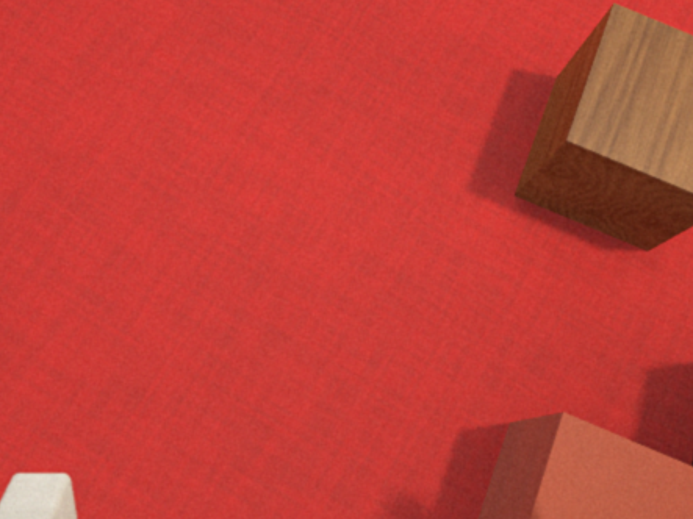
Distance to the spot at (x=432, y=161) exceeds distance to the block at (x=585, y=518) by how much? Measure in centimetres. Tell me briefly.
5.6 centimeters behind.
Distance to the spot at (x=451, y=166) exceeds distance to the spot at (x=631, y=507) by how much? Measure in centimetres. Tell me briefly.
5.4 centimeters behind.
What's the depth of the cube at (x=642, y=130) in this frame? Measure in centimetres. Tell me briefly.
Approximately 18.8 centimeters.
